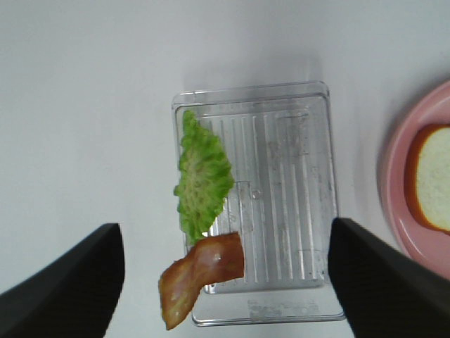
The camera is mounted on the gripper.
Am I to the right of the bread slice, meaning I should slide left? No
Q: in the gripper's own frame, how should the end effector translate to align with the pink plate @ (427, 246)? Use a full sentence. Lining up the fingers on the pink plate means moving them 193 millimeters right and 125 millimeters down.
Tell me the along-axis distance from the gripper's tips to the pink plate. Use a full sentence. The forward offset of the pink plate from the gripper's fingertips along the gripper's pointing direction is 172 millimeters.
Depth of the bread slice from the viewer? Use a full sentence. In camera coordinates, the bread slice has a depth of 312 millimeters.
